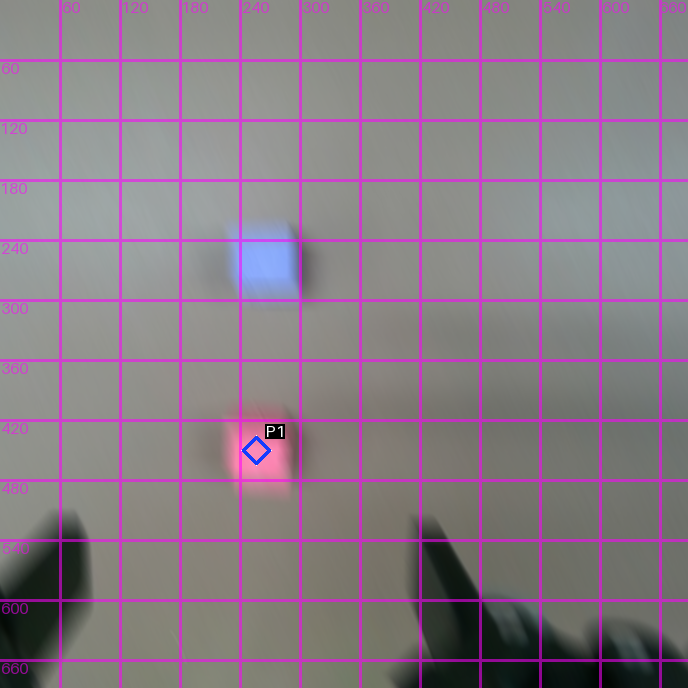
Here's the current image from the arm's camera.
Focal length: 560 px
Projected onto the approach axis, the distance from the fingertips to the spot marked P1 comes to 0.408 meters.
